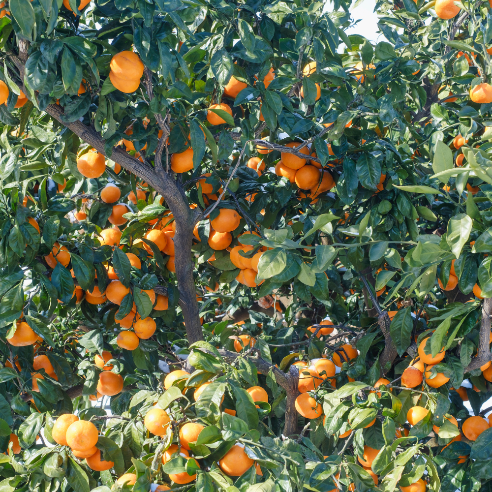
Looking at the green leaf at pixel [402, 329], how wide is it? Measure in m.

0.051 m

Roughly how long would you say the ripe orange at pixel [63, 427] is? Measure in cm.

That's around 6.5 cm.

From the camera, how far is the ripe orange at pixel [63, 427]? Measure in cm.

153.4 cm or so.

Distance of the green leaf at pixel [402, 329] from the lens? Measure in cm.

Estimated at 174.0 cm.

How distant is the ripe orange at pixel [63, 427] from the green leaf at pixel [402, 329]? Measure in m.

Best guess: 0.781 m.

